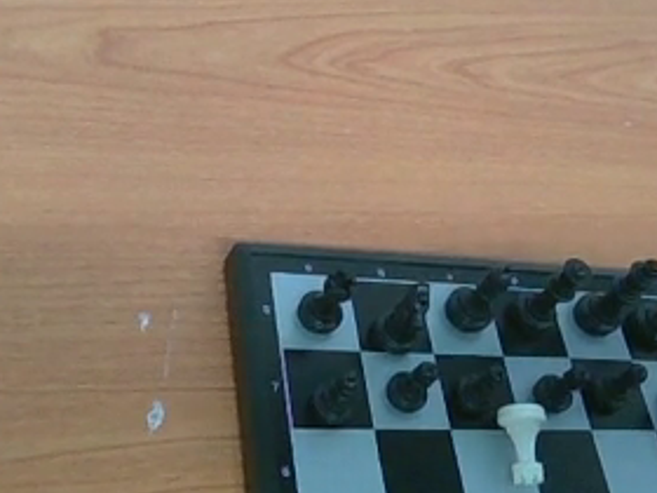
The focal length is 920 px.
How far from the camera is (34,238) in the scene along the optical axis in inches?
13.77

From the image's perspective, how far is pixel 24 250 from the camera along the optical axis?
1.134 ft

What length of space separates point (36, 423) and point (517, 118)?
0.296 meters

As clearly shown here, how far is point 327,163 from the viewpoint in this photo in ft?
1.393

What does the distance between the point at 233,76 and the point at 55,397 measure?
0.603ft

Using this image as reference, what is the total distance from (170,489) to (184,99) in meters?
0.181

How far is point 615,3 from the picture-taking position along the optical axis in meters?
0.581

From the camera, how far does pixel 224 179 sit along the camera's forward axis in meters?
0.398

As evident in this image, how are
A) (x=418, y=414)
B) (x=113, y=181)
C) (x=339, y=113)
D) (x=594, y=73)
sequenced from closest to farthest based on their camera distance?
(x=418, y=414), (x=113, y=181), (x=339, y=113), (x=594, y=73)

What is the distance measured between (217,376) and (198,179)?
0.092 meters

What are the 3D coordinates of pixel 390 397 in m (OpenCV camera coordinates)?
(0.023, 0.057, 0.348)

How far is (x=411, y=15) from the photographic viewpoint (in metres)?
0.506

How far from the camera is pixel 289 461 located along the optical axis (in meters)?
0.321

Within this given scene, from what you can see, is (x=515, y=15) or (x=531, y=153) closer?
(x=531, y=153)

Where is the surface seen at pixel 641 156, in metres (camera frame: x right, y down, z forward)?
(0.168, -0.049, 0.508)

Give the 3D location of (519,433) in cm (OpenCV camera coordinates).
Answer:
(7.1, 7.0, 35.0)

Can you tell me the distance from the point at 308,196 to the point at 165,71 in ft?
0.292

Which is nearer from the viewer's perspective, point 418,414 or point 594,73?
point 418,414

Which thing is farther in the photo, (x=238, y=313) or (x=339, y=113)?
(x=339, y=113)

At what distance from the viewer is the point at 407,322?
0.352 m

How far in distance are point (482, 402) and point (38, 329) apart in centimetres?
17.0

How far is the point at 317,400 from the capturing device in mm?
334

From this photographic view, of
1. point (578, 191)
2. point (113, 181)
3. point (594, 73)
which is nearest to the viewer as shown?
point (113, 181)
